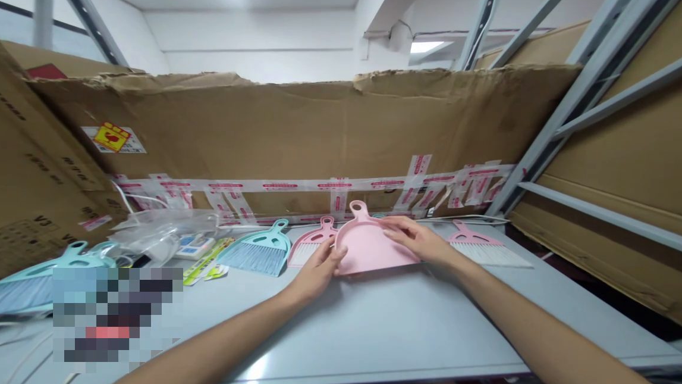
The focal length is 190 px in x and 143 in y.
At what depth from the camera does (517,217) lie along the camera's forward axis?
57.9 cm

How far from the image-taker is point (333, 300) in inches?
13.82

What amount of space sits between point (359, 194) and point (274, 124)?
0.290m

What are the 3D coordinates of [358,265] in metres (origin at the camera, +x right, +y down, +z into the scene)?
(0.034, 0.189, 0.369)

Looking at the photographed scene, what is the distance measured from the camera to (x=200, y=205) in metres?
0.492

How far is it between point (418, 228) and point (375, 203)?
204mm

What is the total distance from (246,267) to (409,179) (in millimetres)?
474

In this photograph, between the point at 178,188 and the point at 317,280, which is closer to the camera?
the point at 317,280

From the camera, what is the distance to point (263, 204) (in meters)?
0.503

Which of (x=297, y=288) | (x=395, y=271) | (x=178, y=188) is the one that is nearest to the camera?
(x=297, y=288)

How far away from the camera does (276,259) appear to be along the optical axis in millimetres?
432

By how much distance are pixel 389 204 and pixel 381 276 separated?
0.824 ft

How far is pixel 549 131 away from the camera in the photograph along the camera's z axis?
439 millimetres

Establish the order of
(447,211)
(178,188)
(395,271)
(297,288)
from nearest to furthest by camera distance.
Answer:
(297,288)
(395,271)
(178,188)
(447,211)

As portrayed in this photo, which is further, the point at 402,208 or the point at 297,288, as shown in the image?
the point at 402,208

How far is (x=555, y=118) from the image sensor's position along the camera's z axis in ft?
1.394

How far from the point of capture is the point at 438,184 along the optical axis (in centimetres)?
50.7

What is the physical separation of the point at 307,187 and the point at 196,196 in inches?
11.78

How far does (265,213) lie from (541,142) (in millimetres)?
708

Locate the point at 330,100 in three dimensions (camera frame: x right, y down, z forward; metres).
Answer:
(-0.019, -0.221, 0.347)

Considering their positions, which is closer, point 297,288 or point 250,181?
point 297,288

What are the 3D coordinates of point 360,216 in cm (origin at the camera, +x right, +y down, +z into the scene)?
(4.6, 7.8, 45.3)

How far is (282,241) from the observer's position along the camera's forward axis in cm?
48.4
